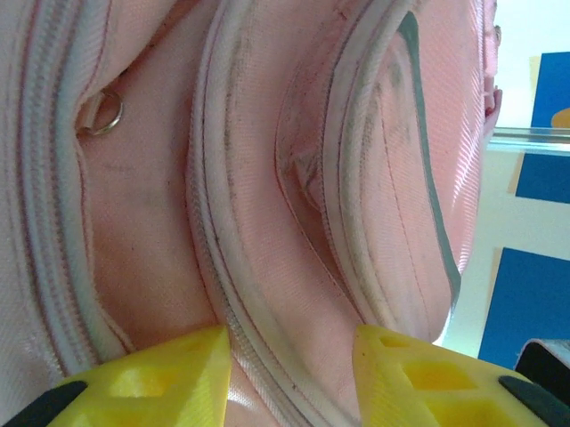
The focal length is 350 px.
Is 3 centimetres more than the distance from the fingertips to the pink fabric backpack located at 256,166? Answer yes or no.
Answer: no
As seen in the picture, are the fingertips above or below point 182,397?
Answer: above
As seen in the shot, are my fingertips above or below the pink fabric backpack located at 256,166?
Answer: below
